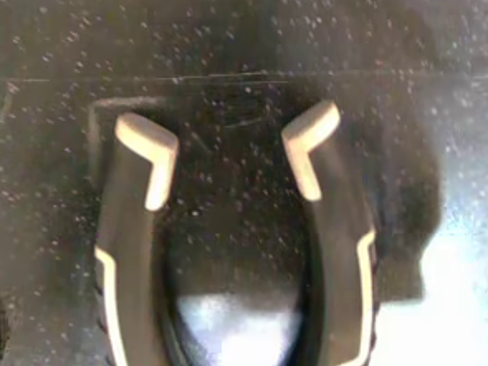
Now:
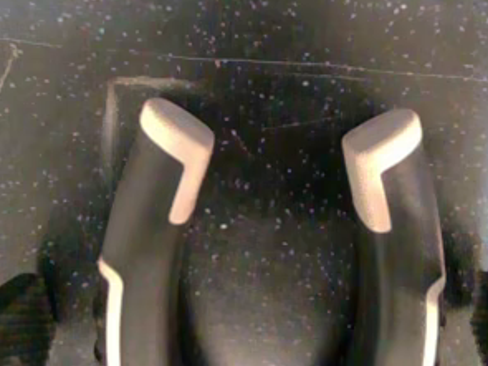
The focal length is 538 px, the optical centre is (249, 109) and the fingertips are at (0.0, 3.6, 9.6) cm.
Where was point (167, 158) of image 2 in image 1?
[140, 159]
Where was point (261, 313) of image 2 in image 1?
[234, 283]
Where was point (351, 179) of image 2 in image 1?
[290, 162]
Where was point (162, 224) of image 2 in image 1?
[141, 214]
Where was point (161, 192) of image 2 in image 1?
[137, 188]
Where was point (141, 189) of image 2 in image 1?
[121, 188]
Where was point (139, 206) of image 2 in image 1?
[121, 202]
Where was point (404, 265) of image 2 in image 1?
[336, 227]
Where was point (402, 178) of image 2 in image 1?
[326, 155]
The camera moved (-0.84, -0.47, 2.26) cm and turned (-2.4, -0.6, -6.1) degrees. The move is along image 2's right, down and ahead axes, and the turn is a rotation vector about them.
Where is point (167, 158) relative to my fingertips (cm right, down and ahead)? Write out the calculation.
In image 1: (140, 159)
Lens distortion: small
With the camera's turn undone = (140, 159) rotated by (2.4, 0.6, 6.1) degrees = (143, 125)
Shift in y = 125 − 158 = -33 px
Pixels from centre = 125 − 109 = 16 px
Depth = (focal length × move down − pixels from centre × move ahead) ÷ shift = (538 × (-0.47) − 16 × 2.26) ÷ (-33) = (-252.86 − 36.16) ÷ (-33) = -289.02 ÷ (-33) = 8.8 cm
Right of the camera = (x − centre x) × depth ÷ focal length = (167 − 249) × 8.8 ÷ 538 = -1.3 cm
Down from the camera = (y − centre y) × depth ÷ focal length = (158 − 109) × 8.8 ÷ 538 = 0.8 cm
From the fingertips = (right, down, depth) − fingertips = (-1.3, 0.8, 8.8) − (0.0, 3.6, 9.6) = (-1.3, -2.8, -0.8) cm
Is that point where the fingertips would close? no
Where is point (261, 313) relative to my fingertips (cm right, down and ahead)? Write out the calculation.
In image 1: (234, 283)
Lens distortion: small
With the camera's turn undone = (234, 283) rotated by (2.4, 0.6, 6.1) degrees = (223, 256)
Shift in y = 256 − 313 = -57 px
Pixels from centre = 256 − 109 = 147 px
Depth = (focal length × move down − pixels from centre × move ahead) ÷ shift = (538 × (-0.47) − 147 × 2.26) ÷ (-57) = (-252.86 − 332.22) ÷ (-57) = -585.08 ÷ (-57) = 10.3 cm
Right of the camera = (x − centre x) × depth ÷ focal length = (261 − 249) × 10.3 ÷ 538 = 0.2 cm
Down from the camera = (y − centre y) × depth ÷ focal length = (313 − 109) × 10.3 ÷ 538 = 3.9 cm
From the fingertips = (right, down, depth) − fingertips = (0.2, 3.9, 10.3) − (0.0, 3.6, 9.6) = (0.2, 0.3, 0.7) cm
Is that point where the fingertips would close? yes
